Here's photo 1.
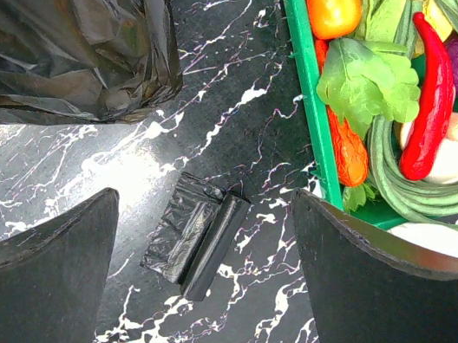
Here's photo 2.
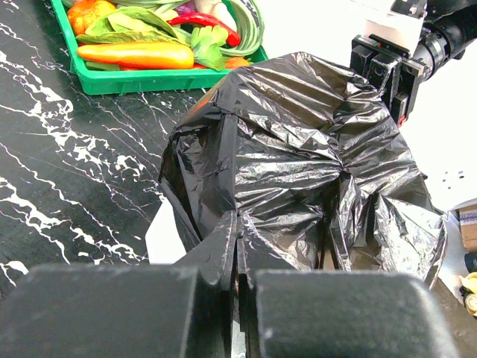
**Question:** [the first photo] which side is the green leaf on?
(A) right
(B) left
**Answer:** A

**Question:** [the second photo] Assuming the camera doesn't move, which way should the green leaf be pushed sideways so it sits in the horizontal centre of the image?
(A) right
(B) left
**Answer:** A

